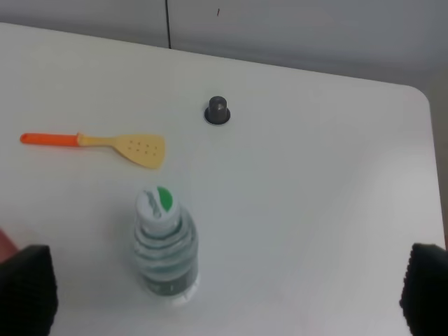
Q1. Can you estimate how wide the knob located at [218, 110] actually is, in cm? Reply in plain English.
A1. For the knob located at [218, 110], the width is 3.4 cm.

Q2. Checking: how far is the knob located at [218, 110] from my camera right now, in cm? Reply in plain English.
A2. Along the camera's viewing axis, the knob located at [218, 110] is 55.1 cm out.

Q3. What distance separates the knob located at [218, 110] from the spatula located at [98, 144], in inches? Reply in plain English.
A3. The distance from the knob located at [218, 110] to the spatula located at [98, 144] is 6.1 in.

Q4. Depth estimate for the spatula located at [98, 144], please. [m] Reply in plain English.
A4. The spatula located at [98, 144] has a depth from the camera of 0.527 m.

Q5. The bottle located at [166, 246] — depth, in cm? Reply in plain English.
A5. From the lens, the bottle located at [166, 246] is about 33.5 cm away.

